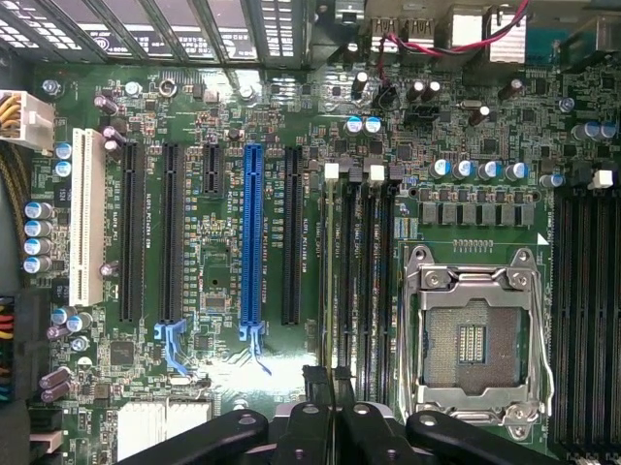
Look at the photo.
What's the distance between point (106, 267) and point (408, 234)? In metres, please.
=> roughly 0.157 m
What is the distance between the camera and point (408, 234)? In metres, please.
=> roughly 0.205 m
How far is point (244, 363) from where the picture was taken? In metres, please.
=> roughly 0.203 m
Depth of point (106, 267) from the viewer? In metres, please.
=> roughly 0.191 m
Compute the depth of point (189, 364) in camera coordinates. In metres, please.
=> roughly 0.202 m
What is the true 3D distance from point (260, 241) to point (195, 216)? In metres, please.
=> roughly 0.037 m
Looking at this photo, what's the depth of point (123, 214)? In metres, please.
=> roughly 0.198 m
